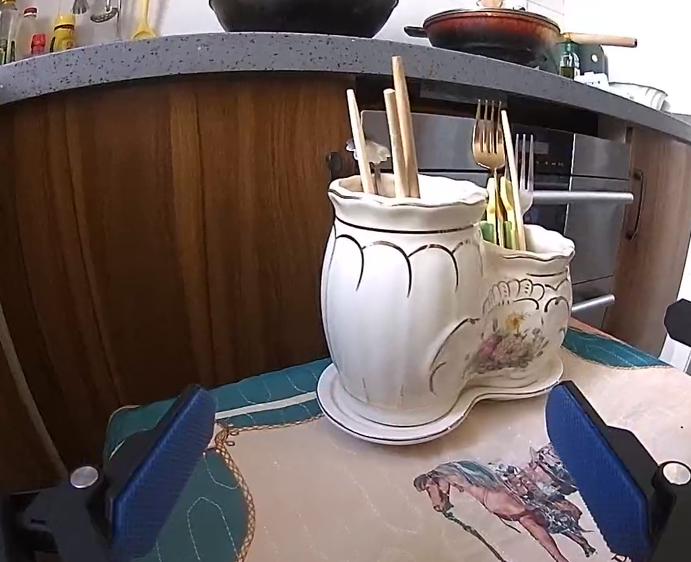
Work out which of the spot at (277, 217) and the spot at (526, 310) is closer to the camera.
The spot at (526, 310)
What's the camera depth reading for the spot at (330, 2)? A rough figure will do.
About 22 inches
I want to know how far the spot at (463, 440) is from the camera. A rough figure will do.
About 10 inches
